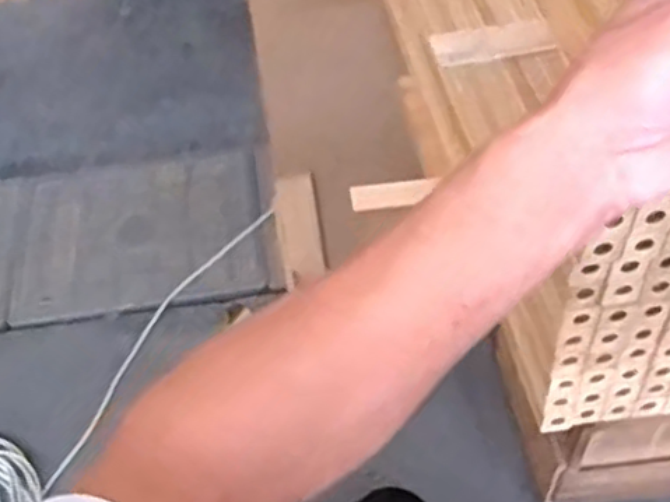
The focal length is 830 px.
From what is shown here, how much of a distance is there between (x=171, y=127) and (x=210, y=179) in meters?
0.176

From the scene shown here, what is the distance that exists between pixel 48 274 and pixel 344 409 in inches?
61.54

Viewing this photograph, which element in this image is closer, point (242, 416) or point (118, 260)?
point (242, 416)

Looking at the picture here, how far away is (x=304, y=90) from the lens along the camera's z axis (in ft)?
4.186

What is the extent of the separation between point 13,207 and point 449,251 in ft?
5.983

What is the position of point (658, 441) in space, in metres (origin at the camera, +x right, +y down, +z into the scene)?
(0.445, 0.262, 1.187)

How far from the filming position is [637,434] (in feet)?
3.847

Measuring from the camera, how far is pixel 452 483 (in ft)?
4.490

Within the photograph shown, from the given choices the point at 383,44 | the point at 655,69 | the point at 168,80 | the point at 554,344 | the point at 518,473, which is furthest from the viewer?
the point at 168,80

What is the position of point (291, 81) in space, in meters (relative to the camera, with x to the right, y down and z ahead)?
(-0.067, -0.260, 1.264)

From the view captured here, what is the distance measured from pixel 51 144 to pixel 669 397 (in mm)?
1766

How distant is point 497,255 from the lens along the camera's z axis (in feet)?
1.130

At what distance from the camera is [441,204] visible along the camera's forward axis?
0.349m

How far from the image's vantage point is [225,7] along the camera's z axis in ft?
7.868

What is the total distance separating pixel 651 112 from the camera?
1.060 feet

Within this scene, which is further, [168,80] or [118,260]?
[168,80]

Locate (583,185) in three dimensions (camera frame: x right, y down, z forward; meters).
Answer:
(0.099, -0.026, 0.337)

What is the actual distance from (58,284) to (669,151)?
1604 mm

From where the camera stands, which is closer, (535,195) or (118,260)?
(535,195)

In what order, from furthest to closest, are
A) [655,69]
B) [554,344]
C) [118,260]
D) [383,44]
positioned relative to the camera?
[118,260] > [383,44] > [554,344] > [655,69]

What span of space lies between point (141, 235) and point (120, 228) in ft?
0.176

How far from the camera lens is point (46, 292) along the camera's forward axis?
177.9 cm

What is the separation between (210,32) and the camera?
2344 millimetres
